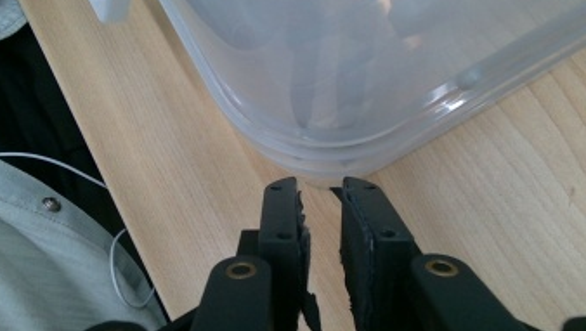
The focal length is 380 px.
- distant one of the spot at column 269, row 231, the spot at column 148, row 85: the spot at column 148, row 85
- Distance (the spot at column 78, row 94, the spot at column 115, row 142): 4 centimetres
- the spot at column 503, row 142 observed depth: 20 centimetres
